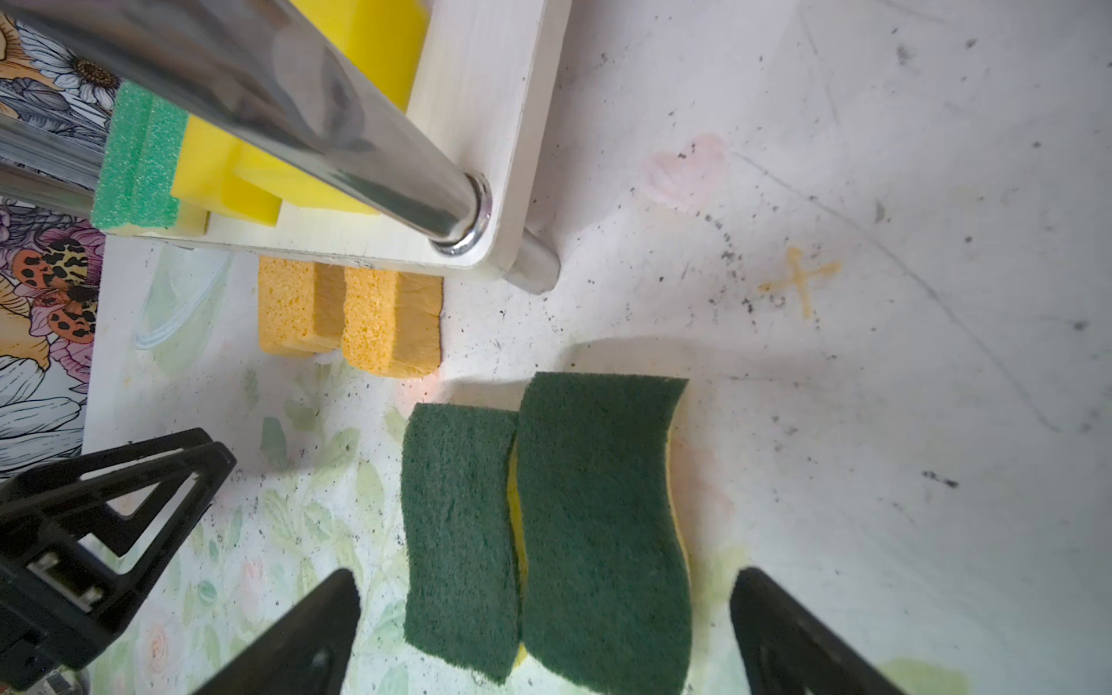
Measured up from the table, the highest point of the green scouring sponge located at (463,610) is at 2.5 centimetres.
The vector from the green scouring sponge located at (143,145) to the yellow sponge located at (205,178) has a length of 14.1 centimetres.
